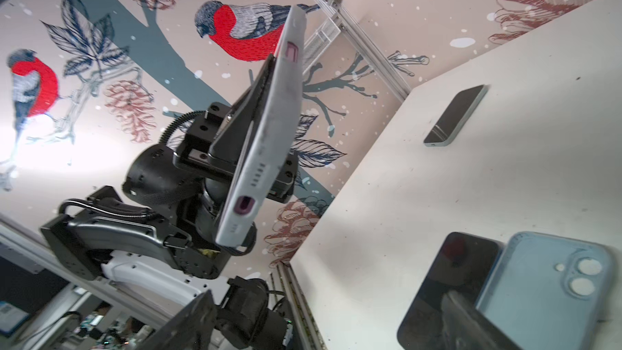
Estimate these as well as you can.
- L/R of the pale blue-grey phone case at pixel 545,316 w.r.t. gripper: right
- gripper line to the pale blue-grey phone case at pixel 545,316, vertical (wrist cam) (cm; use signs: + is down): +10
